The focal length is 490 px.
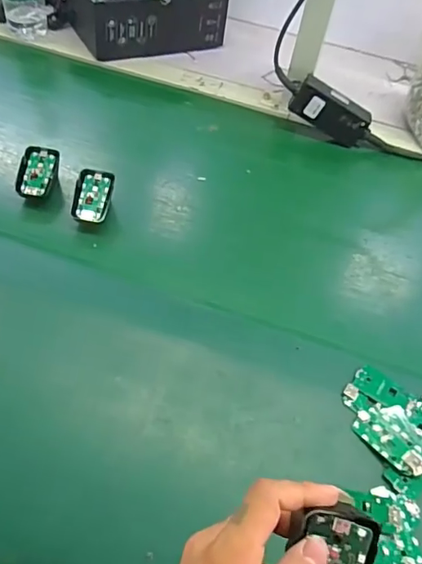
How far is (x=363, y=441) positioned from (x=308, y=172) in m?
0.46

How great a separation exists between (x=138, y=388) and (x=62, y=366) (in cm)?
7.8

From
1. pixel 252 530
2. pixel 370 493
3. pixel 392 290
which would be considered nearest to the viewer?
pixel 252 530

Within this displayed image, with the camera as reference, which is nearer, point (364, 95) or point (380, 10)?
point (364, 95)

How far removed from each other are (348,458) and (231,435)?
110 millimetres

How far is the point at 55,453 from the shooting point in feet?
1.39

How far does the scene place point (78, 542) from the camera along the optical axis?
38.0cm

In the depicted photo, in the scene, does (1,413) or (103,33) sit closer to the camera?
(1,413)

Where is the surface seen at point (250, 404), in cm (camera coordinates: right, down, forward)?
(3.9, 11.9, 47.3)

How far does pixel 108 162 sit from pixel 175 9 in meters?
0.33

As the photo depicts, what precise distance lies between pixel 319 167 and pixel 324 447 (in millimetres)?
498

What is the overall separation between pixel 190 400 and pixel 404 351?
0.24 meters

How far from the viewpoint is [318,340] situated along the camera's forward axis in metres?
0.53

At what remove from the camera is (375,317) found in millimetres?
557

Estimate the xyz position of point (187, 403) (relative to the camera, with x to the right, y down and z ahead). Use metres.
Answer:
(-0.023, 0.117, 0.466)

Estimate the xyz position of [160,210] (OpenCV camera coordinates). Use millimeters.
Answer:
(-66, -92, 638)

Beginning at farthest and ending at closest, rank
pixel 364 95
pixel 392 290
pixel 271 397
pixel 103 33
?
pixel 364 95, pixel 103 33, pixel 392 290, pixel 271 397

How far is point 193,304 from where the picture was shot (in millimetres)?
551

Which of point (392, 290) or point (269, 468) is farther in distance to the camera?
point (392, 290)

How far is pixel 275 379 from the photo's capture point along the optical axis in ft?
1.62

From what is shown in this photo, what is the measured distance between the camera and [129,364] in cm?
48.4

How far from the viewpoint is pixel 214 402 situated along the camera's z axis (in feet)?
1.54

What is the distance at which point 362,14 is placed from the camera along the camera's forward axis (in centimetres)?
96.3
